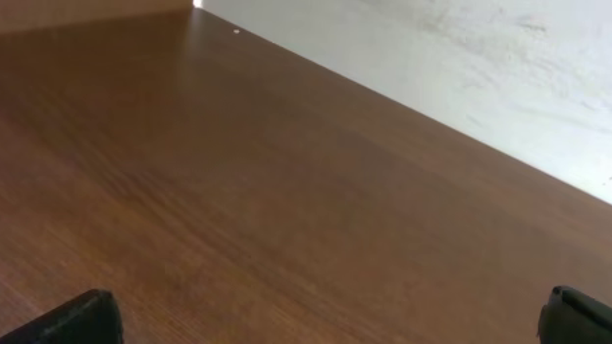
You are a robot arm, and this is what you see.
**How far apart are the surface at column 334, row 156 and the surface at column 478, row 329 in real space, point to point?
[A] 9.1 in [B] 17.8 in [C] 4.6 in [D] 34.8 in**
[A] 9.1 in

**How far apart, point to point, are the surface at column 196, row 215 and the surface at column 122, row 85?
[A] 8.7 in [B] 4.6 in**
[A] 8.7 in

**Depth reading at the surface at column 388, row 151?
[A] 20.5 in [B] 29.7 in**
[A] 20.5 in

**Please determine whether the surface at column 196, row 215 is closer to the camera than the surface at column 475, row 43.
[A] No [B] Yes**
[B] Yes

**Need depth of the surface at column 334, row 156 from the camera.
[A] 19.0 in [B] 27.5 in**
[A] 19.0 in

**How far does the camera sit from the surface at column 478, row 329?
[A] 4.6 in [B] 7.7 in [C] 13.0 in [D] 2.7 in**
[C] 13.0 in

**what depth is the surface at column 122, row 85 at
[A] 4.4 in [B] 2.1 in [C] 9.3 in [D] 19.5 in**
[D] 19.5 in

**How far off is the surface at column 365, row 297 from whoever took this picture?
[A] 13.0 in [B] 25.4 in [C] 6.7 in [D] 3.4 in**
[A] 13.0 in

